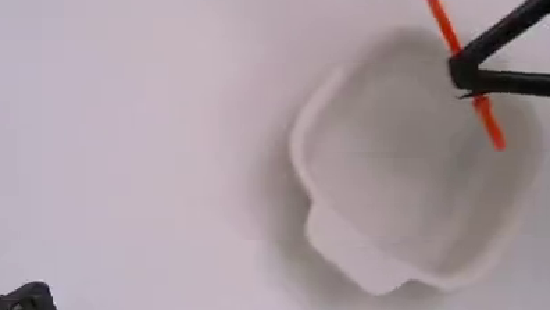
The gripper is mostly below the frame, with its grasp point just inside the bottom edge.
The approach depth from the fingertips to the white dish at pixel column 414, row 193 is about 24 cm.
